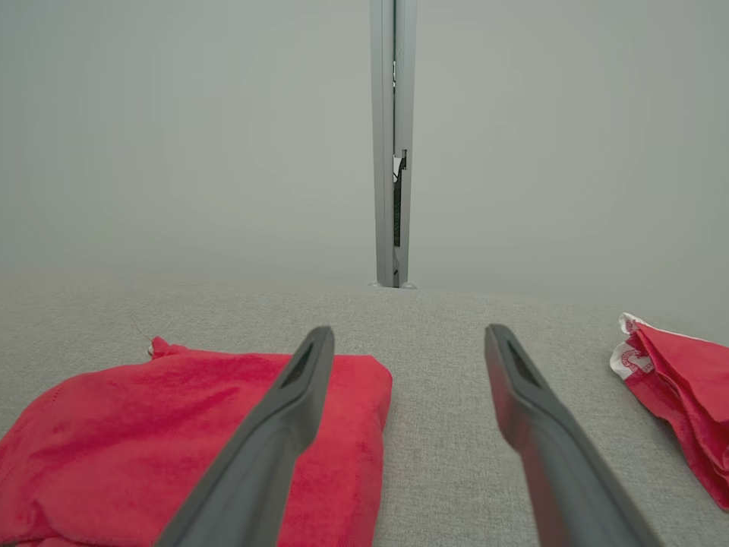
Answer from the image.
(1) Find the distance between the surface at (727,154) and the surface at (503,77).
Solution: about 37.7 cm
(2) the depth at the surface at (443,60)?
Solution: about 51.9 cm
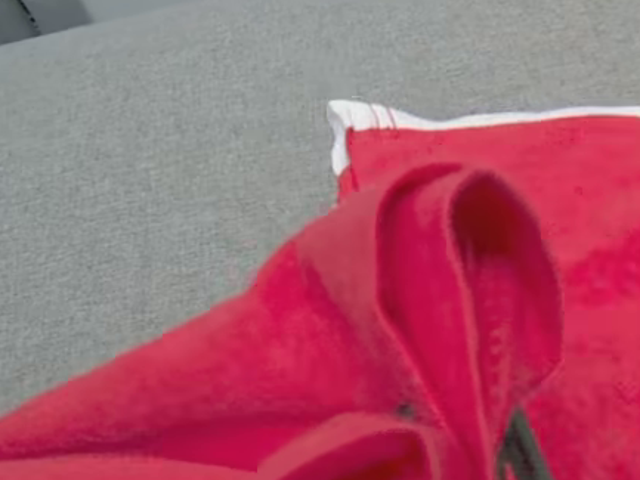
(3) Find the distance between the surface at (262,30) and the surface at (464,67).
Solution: about 9.2 cm
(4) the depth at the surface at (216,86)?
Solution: about 30.5 cm
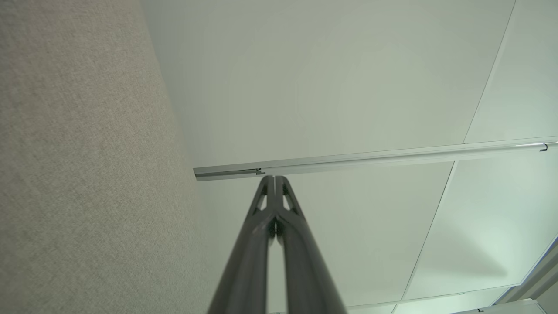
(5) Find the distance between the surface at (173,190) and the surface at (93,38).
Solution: about 20.6 cm
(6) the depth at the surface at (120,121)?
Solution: about 21.7 cm
